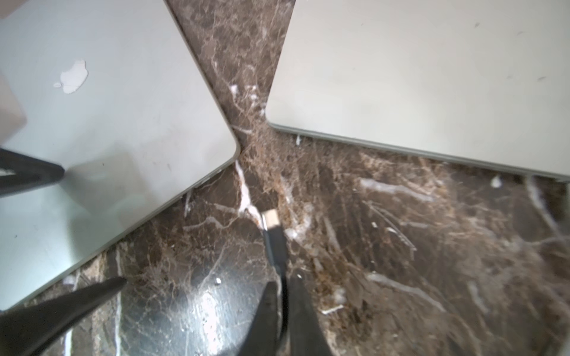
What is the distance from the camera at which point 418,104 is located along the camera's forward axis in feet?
0.40

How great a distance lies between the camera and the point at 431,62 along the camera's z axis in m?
0.12

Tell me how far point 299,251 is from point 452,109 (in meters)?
0.12

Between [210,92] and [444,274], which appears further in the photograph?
[210,92]

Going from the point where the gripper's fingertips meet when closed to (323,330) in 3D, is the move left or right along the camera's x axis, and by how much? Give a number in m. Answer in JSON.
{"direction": "right", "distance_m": 0.022}

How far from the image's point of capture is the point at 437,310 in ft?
0.35

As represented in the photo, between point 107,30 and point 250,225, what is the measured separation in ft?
0.73

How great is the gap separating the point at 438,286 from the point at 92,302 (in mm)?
196

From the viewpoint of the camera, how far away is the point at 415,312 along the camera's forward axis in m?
0.11

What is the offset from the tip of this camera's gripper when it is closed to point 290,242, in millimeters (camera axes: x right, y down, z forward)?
(4, -11, 35)

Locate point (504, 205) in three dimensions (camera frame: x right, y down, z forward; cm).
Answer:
(12.5, 1.5, 11.3)

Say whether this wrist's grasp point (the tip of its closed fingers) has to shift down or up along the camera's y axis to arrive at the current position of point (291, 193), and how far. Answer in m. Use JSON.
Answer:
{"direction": "up", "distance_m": 0.040}

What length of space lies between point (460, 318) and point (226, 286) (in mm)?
134

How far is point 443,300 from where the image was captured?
0.356 ft

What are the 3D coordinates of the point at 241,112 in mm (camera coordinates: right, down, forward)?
(-34, -48, 158)

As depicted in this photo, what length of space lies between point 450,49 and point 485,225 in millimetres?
101

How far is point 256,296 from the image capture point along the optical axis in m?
0.13

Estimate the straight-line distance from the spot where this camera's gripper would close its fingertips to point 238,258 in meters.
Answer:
0.05

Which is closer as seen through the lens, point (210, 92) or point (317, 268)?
point (317, 268)

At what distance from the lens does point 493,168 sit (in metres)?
0.11

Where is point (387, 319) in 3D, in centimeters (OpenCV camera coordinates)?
(5.8, 7.4, 11.1)

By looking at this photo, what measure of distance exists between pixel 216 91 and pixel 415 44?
14.7 cm

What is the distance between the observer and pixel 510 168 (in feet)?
0.35

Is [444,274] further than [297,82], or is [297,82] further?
[297,82]

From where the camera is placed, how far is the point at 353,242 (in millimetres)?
123
